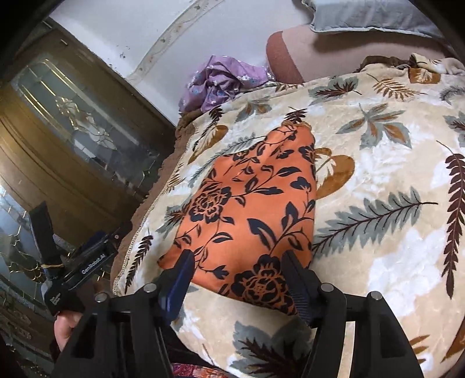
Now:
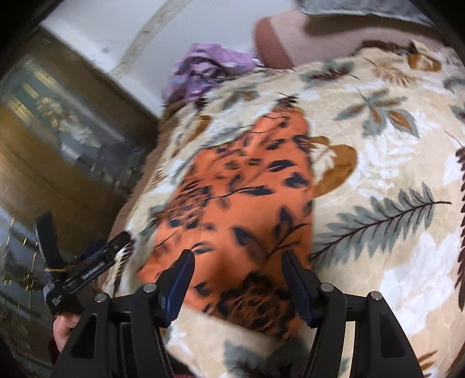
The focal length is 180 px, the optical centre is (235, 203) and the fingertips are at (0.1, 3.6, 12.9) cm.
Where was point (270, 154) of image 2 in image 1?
[279, 162]
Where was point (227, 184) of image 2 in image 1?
[243, 186]
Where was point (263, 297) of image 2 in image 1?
[271, 277]
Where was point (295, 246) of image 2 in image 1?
[298, 234]
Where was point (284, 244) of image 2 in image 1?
[290, 232]
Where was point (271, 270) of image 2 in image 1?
[278, 254]
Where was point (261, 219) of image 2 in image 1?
[272, 212]
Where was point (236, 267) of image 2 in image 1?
[248, 252]
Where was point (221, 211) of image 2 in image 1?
[238, 207]
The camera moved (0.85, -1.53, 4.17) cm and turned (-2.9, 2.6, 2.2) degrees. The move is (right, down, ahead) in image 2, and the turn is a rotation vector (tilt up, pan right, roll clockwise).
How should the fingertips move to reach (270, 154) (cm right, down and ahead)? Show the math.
Same point in image 1: (279, 162)
Lens distortion: small
Corrected for the turn = (279, 162) rotated by (2.9, -2.6, -2.2) degrees = (269, 151)
Disparity in y = 151 − 154 = -3 px, too small to triangulate
Depth ≈ 20.6 cm
Right of the camera ≈ 4.2 cm
Down from the camera ≈ -5.9 cm
Offset = (right, down, depth) − fingertips = (4.2, -5.9, 20.6) − (0.1, 3.6, 12.9) = (4.1, -9.5, 7.7) cm
Between the fingers? no
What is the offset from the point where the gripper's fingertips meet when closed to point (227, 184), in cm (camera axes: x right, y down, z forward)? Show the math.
Same point in image 1: (243, 186)
Lens distortion: small
Corrected for the turn = (243, 186) rotated by (2.9, -2.6, -2.2) degrees = (234, 177)
Disparity in x = 234 − 227 = 7 px, too small to triangulate
Depth ≈ 21.6 cm
Right of the camera = (x − centre x) × depth ÷ focal length = (227 − 235) × 21.6 ÷ 180 = -1.0 cm
Down from the camera = (y − centre y) × depth ÷ focal length = (184 − 203) × 21.6 ÷ 180 = -2.3 cm
Offset = (right, down, depth) − fingertips = (-1.0, -2.3, 21.6) − (0.1, 3.6, 12.9) = (-1.1, -5.9, 8.7) cm
Between the fingers? no
